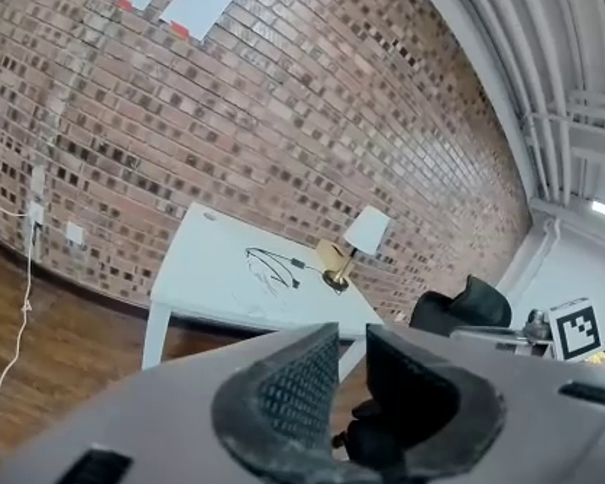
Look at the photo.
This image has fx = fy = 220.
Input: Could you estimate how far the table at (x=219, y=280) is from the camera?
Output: About 60.7 centimeters.
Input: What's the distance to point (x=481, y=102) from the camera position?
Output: About 107.0 centimeters.
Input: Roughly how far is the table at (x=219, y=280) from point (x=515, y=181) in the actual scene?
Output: About 285.8 centimeters.
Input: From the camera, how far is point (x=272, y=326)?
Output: About 58.8 centimeters.
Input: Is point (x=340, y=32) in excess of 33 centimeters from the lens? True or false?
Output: True.
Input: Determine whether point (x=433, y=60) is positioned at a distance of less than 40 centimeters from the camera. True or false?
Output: False.
